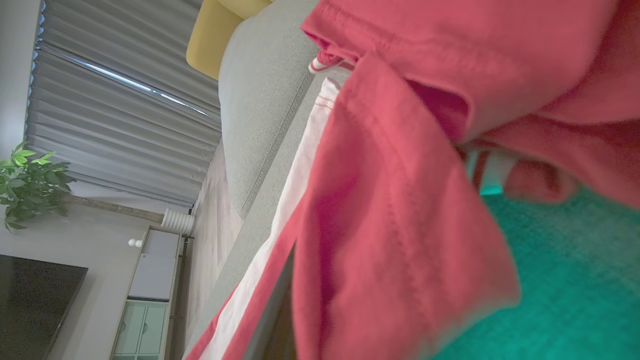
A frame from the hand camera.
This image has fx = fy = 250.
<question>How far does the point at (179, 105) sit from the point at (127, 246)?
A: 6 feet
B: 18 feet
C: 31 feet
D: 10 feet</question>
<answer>A</answer>
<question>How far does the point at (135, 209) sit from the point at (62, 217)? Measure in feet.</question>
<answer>2 feet</answer>
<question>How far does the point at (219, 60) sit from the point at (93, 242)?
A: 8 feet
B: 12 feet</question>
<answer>A</answer>
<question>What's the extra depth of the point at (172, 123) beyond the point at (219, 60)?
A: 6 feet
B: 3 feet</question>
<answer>B</answer>
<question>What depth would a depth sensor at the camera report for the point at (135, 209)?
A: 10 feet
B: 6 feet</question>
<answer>A</answer>
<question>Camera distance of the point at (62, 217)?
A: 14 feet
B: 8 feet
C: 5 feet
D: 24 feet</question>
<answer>B</answer>
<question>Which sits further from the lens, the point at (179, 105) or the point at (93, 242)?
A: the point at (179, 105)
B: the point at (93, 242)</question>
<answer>A</answer>
